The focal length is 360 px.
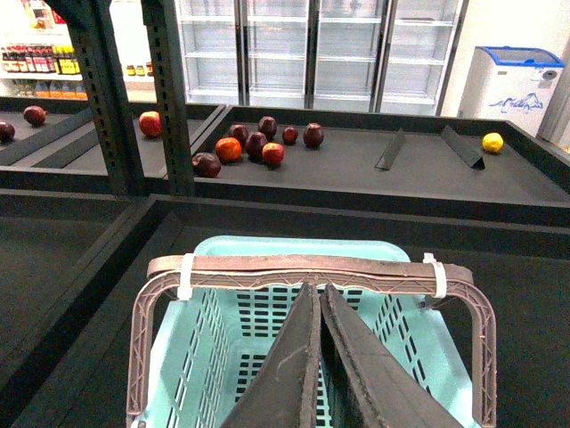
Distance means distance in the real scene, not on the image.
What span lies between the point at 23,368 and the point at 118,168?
0.497 meters

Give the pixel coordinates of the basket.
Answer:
(268, 251)

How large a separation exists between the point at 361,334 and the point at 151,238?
75.3 cm

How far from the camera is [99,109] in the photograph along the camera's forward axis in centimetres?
75.8

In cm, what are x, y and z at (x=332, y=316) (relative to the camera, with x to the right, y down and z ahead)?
(1.1, 2.3, 8.1)

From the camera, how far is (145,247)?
2.425 ft

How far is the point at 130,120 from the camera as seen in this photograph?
832 mm

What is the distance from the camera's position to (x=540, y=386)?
1.681ft

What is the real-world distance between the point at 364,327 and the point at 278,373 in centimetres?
2.2

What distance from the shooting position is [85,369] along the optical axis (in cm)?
50.1

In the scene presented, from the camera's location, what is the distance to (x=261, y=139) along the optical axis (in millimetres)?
1204

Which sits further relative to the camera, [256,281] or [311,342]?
[256,281]

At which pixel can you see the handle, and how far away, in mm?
(312, 266), 272 mm

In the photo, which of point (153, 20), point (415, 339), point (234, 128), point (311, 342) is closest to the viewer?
point (311, 342)

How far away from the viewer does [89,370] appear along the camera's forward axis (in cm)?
50.2

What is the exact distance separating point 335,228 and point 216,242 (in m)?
0.382

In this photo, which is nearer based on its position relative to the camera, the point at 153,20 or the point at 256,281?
the point at 256,281

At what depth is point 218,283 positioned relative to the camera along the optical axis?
27.3 cm

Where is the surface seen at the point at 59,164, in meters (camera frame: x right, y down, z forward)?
(-0.756, -0.178, 1.181)
